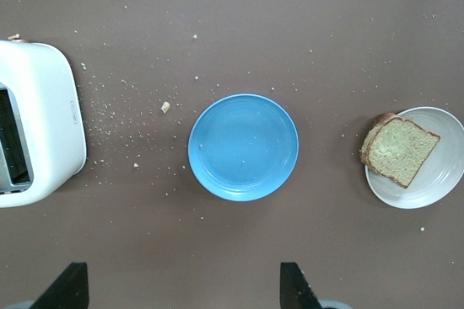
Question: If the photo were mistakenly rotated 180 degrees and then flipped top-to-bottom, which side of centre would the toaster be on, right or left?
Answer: right

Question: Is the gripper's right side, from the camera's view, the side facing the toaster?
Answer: no

